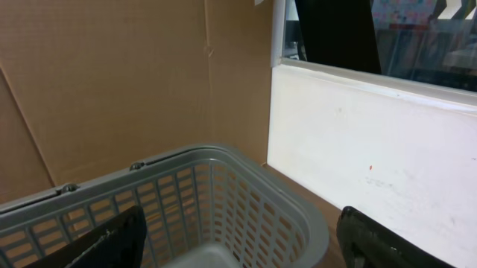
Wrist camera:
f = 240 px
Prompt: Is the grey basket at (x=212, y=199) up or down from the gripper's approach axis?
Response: You'd move down.

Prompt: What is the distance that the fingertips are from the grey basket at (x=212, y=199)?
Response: Around 41.6 centimeters, I'd say.

